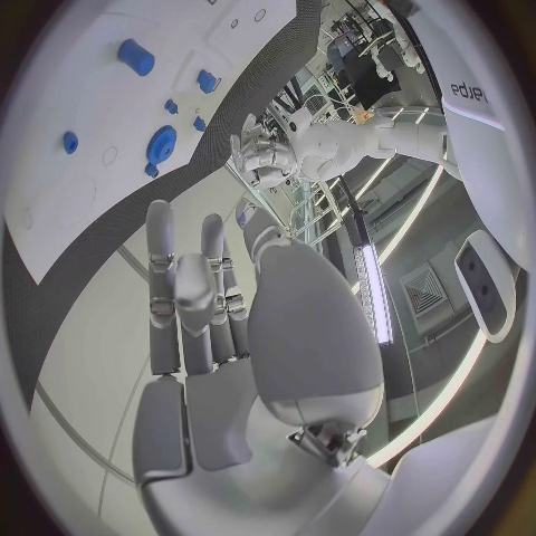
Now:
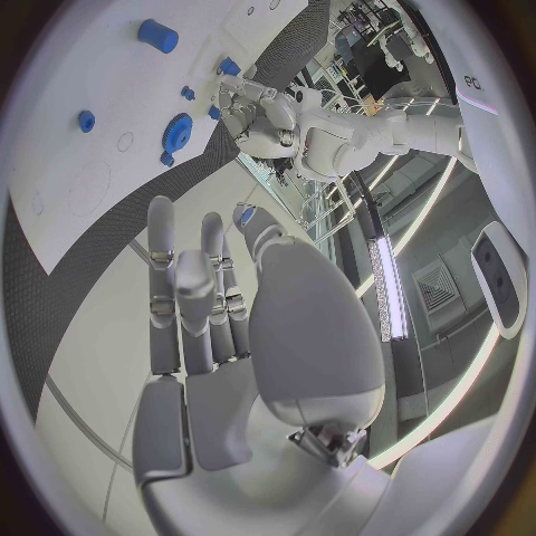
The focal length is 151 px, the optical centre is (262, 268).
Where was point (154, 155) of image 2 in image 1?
[139, 167]
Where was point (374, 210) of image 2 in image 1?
[360, 218]
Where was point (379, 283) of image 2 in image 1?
[364, 290]
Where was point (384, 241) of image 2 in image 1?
[370, 249]
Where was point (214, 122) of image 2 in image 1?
[200, 133]
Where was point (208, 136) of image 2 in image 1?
[193, 147]
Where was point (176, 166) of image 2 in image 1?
[162, 176]
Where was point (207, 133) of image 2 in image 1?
[192, 144]
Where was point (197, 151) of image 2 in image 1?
[182, 161]
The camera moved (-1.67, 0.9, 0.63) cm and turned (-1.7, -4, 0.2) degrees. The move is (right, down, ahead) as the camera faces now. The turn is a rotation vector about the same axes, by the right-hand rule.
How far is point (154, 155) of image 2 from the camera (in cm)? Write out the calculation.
Same point in image 1: (139, 167)
Lens distortion: too large to triangulate
Depth ≈ 19.1 cm
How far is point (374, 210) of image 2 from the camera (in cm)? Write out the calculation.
Same point in image 1: (360, 218)
Lens distortion: too large to triangulate
Depth ≈ 61.0 cm
